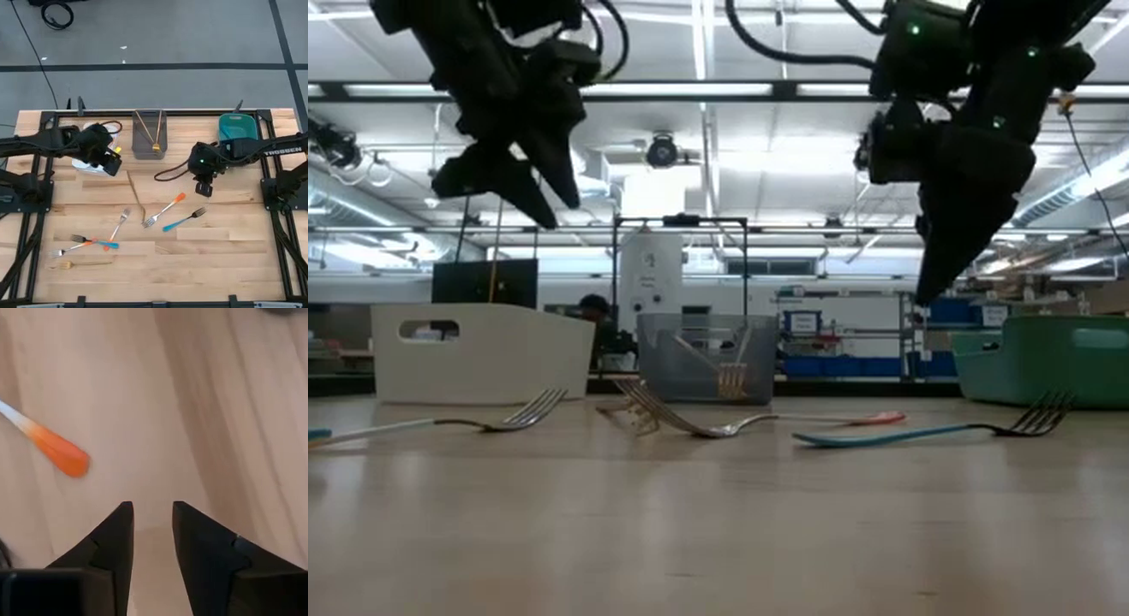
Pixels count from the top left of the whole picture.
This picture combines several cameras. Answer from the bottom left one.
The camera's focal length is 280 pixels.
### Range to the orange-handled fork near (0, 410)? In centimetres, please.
That's 19 cm.

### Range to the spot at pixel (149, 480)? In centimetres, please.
That's 19 cm.

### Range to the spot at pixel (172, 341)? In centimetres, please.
That's 20 cm.

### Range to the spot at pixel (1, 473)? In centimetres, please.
That's 19 cm.

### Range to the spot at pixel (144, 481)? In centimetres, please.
That's 19 cm.

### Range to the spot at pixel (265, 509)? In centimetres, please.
That's 19 cm.

